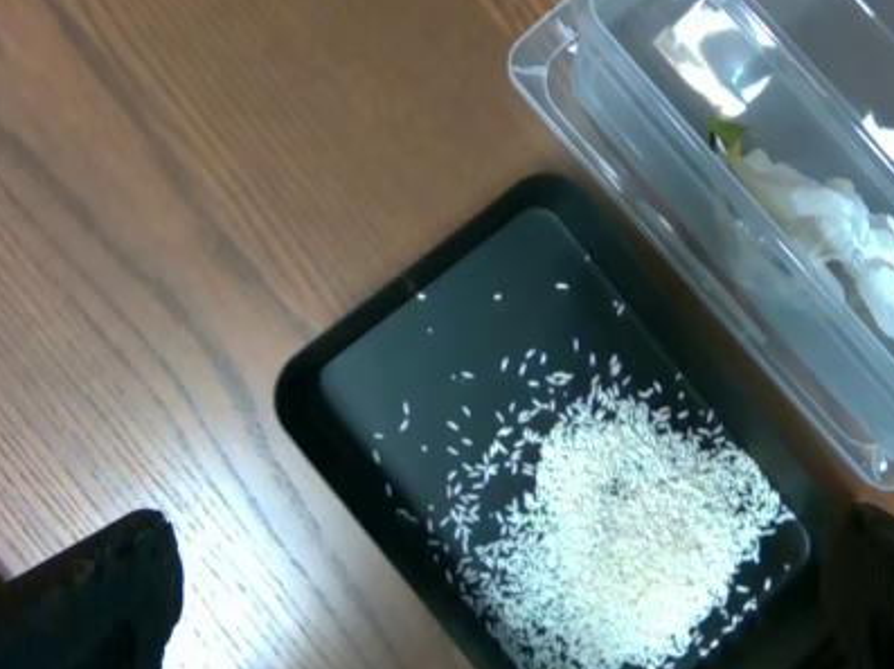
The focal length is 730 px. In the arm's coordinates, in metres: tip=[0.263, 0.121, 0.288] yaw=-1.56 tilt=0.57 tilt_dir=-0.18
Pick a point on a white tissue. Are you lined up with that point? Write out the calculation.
White tissue: pixel (847, 237)
Spot straight below the gripper: (424, 410)
Gap right in the image ≈ 0.204 m
Gap up in the image ≈ 0.088 m
Image right, in the arm's axes = (cos(yaw), sin(yaw)) = (cos(-1.56), sin(-1.56)) = (0.011, -1.000)
Image up, in the arm's axes = (-sin(yaw), cos(yaw)) = (1.000, 0.011)
Move = gap right × image right + gap up × image up = 0.204 × (0.011, -1.000) + 0.088 × (1.000, 0.011) = (0.090, -0.203) m
Goal = tip + move = (0.263, 0.121) + (0.090, -0.203) = (0.353, -0.082) m
Length of the move = √(0.090² + (-0.203)²) = 0.222 m
Lined up (within 0.02 m)? 0.222 ≥ 0.02, so no
